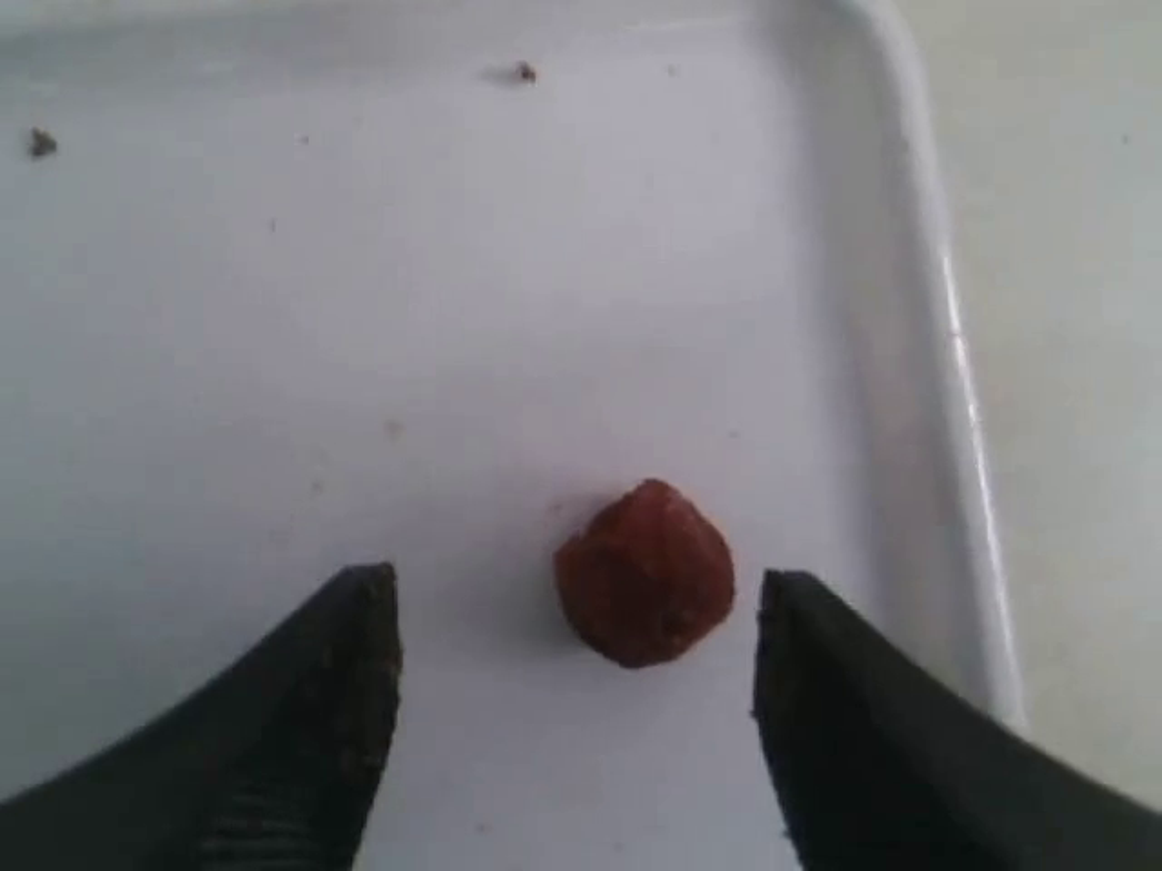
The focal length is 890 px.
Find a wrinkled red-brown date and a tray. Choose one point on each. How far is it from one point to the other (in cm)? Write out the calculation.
Wrinkled red-brown date: at (645, 572), depth ≈ 13.7 cm
Tray: at (945, 363), depth ≈ 16.5 cm
Difference in the image plane ≈ 6.6 cm
Depth difference = 16.5 - 13.7 = 2.8 cm
Distance = √(difference in the image plane² + depth difference²) = √(6.6² + 2.8²) = 7.2 cm
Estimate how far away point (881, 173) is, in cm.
16.8
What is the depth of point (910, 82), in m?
0.17
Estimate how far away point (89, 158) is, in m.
0.15
